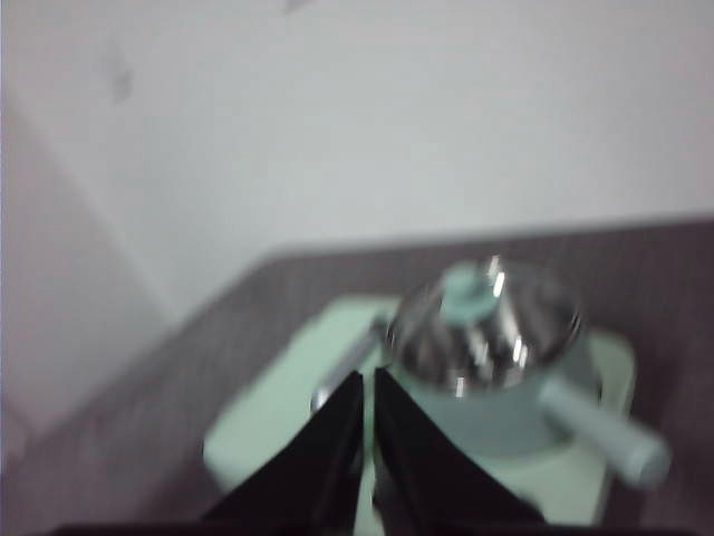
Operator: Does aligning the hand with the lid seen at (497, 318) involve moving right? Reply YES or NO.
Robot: YES.
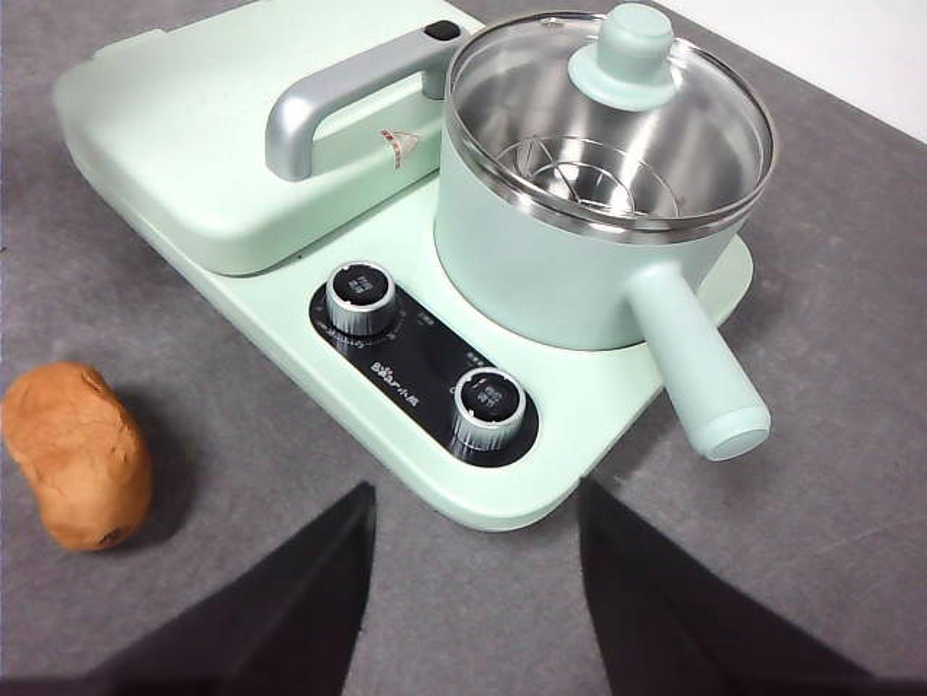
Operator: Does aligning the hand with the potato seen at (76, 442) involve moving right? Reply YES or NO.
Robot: NO.
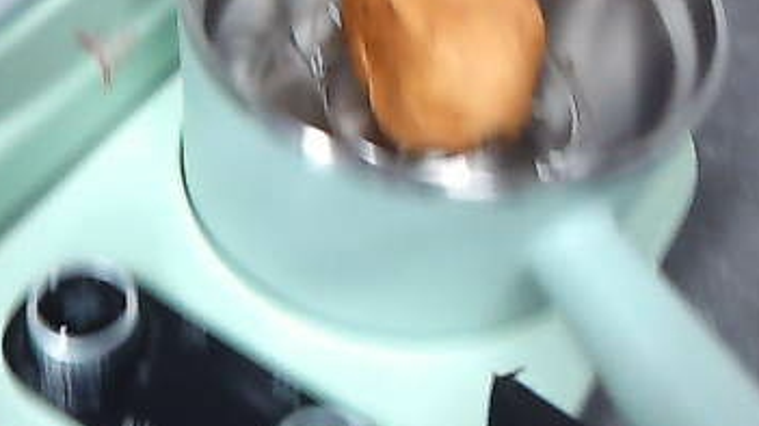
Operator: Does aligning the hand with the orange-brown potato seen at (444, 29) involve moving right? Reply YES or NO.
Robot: YES.
